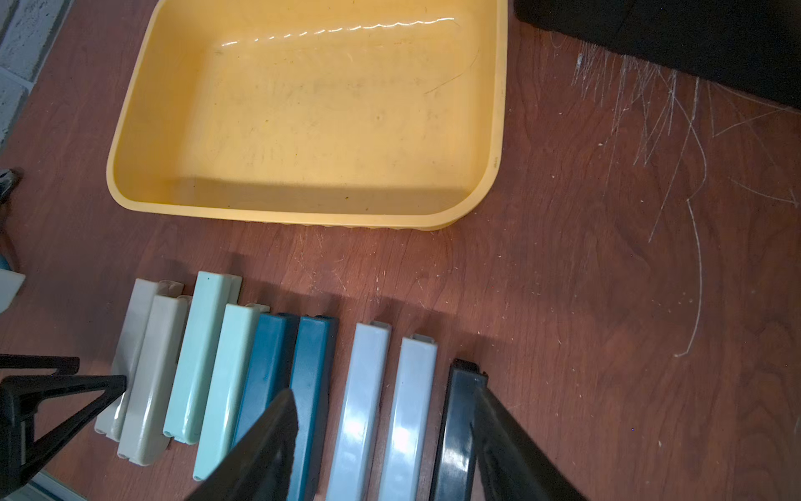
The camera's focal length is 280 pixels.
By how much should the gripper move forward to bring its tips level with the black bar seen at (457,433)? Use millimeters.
That'd be 56 mm.
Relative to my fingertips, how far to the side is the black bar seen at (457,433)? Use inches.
Should be 1.8 in right.
